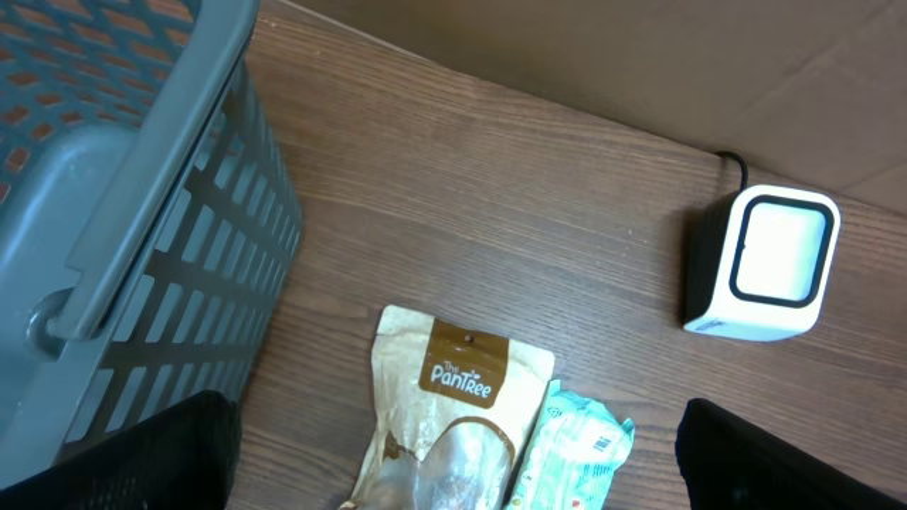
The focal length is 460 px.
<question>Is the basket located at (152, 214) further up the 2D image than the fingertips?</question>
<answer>yes</answer>
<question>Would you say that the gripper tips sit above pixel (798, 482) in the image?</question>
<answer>yes</answer>
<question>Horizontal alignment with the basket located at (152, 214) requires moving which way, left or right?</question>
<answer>left</answer>
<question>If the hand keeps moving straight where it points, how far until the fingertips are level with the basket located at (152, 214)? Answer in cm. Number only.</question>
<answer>5.5</answer>
